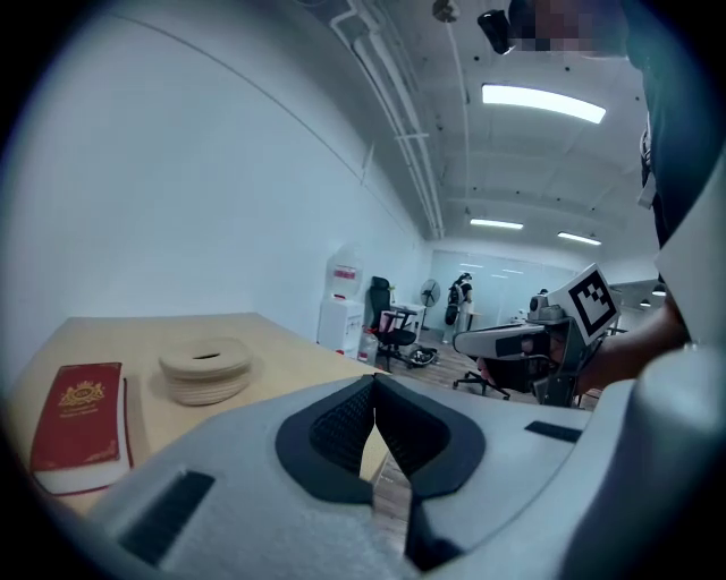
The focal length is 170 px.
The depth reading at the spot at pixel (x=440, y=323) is 4.64m.
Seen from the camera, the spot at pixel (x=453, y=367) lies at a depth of 2.33m.
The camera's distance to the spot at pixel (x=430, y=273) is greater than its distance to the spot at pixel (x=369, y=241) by 2.83m.
